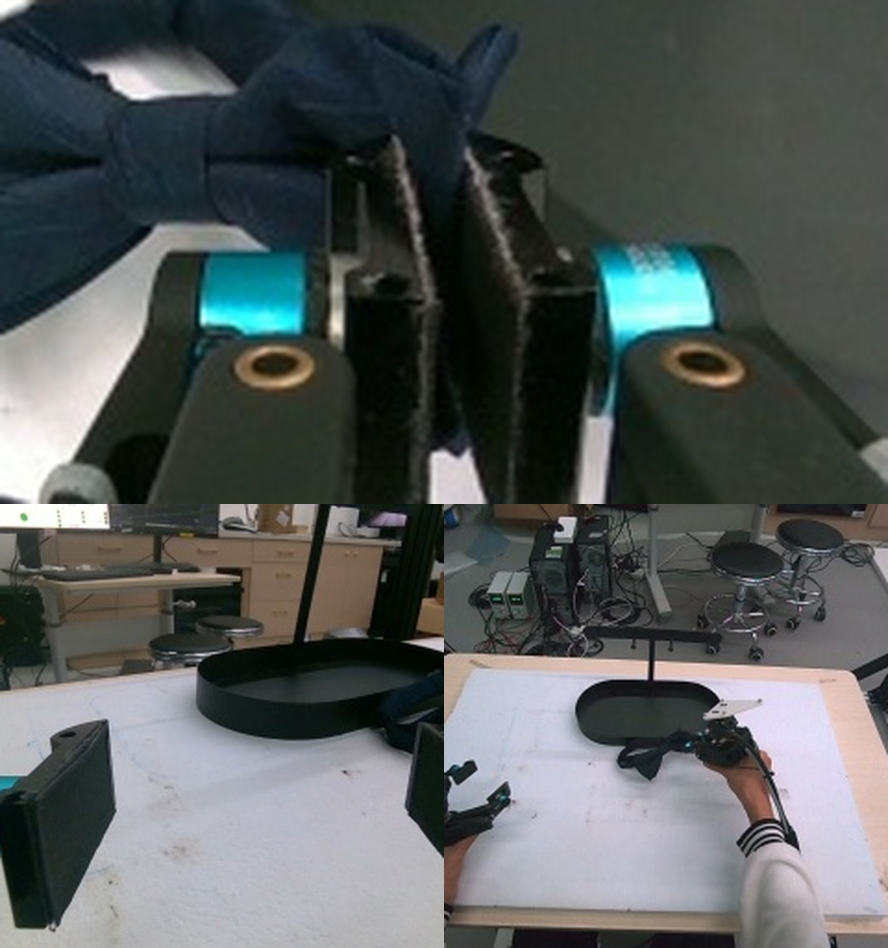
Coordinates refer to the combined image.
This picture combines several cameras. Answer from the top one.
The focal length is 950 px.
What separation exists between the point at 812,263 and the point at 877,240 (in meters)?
0.01

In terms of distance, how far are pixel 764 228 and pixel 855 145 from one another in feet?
0.09

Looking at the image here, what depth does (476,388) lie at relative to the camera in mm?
93

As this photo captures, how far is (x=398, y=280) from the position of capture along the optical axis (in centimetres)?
8.1

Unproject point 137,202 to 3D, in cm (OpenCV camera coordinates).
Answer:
(-4.0, -0.6, 11.9)

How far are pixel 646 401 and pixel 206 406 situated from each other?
3.0 centimetres

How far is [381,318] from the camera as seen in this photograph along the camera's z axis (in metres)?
0.08

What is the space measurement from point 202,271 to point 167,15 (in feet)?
0.41

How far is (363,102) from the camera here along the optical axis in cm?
10.2

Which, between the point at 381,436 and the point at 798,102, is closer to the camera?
the point at 381,436

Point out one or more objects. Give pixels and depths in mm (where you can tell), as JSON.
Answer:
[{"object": "black oval tray", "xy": [807, 75], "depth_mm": 203}, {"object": "dark navy bow tie", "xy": [40, 150]}]

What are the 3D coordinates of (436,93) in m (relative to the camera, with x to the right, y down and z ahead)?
(-0.001, -0.017, 0.098)

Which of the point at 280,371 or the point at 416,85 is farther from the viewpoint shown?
the point at 416,85

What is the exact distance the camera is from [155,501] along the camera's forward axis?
55 mm

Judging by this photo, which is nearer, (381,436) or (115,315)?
(381,436)

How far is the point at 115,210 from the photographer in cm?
12.4

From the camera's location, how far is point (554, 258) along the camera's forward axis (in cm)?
8.3

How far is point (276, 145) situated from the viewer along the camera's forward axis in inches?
4.40
